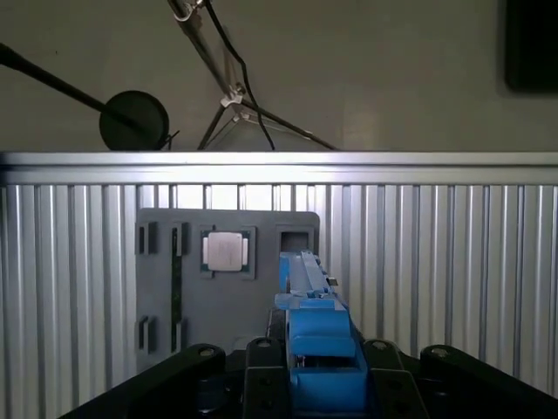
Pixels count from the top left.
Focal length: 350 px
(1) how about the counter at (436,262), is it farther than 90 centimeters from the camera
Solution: No
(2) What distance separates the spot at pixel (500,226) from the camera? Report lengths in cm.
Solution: 39.6 centimeters
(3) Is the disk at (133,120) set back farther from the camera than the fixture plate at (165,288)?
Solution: Yes
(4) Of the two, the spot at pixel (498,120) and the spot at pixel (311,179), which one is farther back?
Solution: The spot at pixel (498,120)
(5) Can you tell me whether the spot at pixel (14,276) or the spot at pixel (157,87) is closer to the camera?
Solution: The spot at pixel (14,276)
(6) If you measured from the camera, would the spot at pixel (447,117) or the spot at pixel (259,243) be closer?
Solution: The spot at pixel (259,243)
